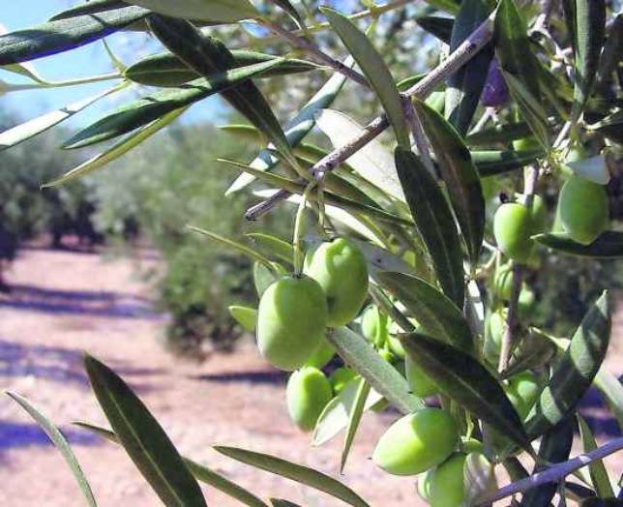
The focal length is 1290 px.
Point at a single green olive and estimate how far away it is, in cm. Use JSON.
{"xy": [291, 321], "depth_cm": 33.6}
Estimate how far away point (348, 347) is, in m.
0.418
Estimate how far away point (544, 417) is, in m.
0.380
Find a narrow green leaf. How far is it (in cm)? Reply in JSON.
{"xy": [162, 105], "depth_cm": 36.2}
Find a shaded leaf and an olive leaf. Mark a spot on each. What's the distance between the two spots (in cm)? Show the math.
Shaded leaf: at (433, 223), depth: about 36.3 cm
Olive leaf: at (456, 176), depth: about 37.1 cm
Difference in the image plane: about 1.5 cm
Depth difference = 37.1 - 36.3 = 0.8 cm
Total distance = sqrt(difference in the image plane^2 + depth difference^2) = sqrt(1.5^2 + 0.8^2) = 1.7 cm
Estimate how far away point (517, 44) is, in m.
0.396
